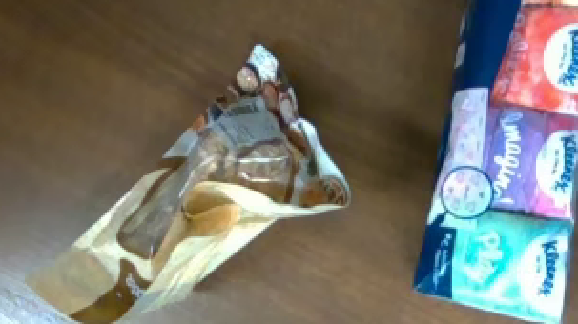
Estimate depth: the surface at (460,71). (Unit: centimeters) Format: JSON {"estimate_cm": 34.2}
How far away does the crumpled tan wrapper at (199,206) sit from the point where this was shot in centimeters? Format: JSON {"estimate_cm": 38.1}
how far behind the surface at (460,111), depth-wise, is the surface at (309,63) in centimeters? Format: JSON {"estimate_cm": 8.3}
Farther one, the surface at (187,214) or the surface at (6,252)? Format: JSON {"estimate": "surface at (6,252)"}
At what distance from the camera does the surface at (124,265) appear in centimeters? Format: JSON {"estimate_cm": 39.6}
